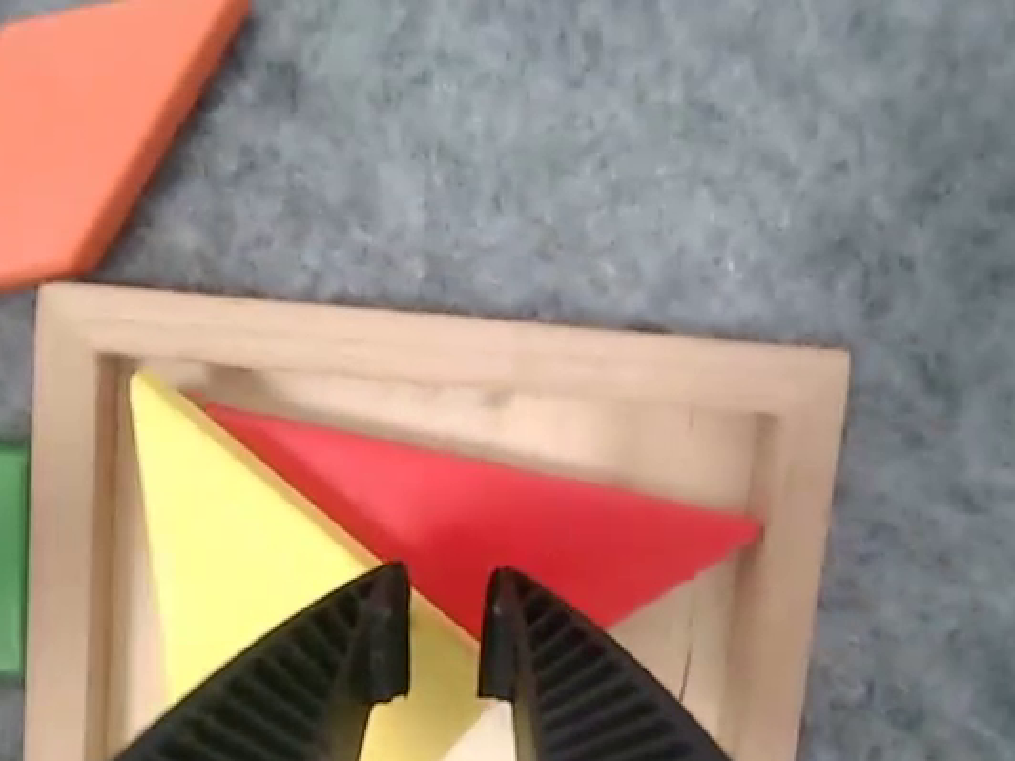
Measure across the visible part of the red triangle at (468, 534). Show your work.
True span ≈ 2.5 cm
Opposite edges: (451, 616), (484, 460)
Apparent span = √((484 - 451)² + (616 - 460)²) = 159 px
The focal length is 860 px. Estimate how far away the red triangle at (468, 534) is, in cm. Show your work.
Depth = focal length × true span / apparent span = 860 × 2.5 / 159 = 13.5 cm
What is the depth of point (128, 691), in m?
0.139
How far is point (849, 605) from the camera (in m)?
0.142
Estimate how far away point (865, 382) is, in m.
0.137
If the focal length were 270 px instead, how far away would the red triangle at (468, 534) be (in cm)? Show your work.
Depth = focal length × true span / apparent span = 270 × 2.5 / 159 = 4.2 cm
